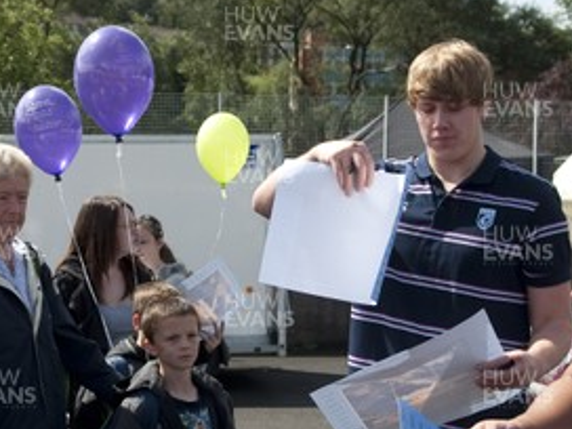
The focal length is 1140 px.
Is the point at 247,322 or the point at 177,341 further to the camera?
the point at 247,322

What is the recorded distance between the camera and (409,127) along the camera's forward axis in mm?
20710

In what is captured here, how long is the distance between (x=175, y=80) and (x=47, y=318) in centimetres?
5433

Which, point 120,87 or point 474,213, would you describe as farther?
point 120,87

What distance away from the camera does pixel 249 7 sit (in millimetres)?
52878

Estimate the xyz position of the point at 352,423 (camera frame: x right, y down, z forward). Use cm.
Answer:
(18, 56, 303)

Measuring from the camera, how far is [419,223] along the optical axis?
3.33 meters

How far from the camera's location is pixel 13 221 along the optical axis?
4320 millimetres

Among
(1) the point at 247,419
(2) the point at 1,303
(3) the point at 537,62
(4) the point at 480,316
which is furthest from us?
(3) the point at 537,62

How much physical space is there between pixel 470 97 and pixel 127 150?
30.5 ft

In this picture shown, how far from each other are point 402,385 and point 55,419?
5.85ft

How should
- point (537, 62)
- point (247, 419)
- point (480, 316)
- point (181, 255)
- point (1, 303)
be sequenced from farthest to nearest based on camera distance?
point (537, 62) → point (181, 255) → point (247, 419) → point (1, 303) → point (480, 316)

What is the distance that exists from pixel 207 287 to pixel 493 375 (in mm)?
2039

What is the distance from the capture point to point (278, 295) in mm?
12898

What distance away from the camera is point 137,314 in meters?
4.47

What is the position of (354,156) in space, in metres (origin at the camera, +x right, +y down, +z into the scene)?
(0.19, -0.16, 3.22)

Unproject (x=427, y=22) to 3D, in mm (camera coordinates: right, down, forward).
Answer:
(6709, -9076, 54592)

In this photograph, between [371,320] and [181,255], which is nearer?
[371,320]

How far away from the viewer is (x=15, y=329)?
422cm

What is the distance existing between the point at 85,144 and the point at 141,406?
8.02 meters

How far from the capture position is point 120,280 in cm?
561

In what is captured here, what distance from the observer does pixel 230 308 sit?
5.10 m

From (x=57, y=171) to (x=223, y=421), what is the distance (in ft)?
7.76
